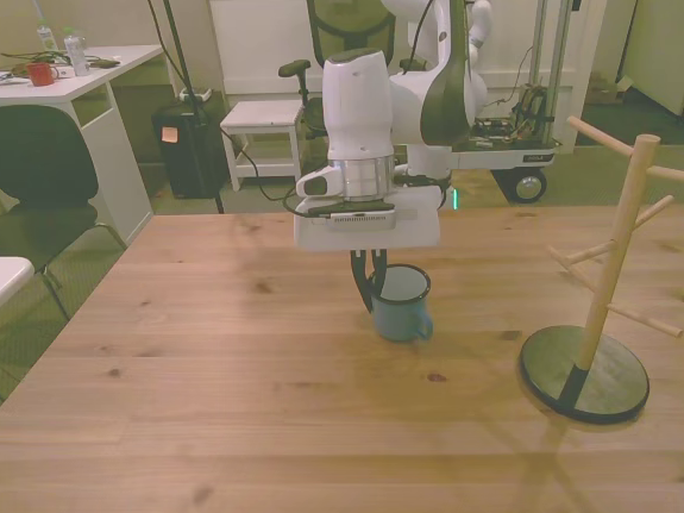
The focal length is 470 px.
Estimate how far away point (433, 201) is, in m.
0.610
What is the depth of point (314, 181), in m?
0.599
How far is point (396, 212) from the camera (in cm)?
61.9
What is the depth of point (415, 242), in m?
0.627
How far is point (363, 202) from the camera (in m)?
0.603
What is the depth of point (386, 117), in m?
0.576
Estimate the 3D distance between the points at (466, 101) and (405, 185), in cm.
13.1
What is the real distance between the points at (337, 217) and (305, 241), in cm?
5.6
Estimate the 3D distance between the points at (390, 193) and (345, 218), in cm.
7.0
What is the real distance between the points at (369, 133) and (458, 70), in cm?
15.0
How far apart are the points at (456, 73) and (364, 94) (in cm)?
13.3
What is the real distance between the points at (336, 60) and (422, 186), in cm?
19.1
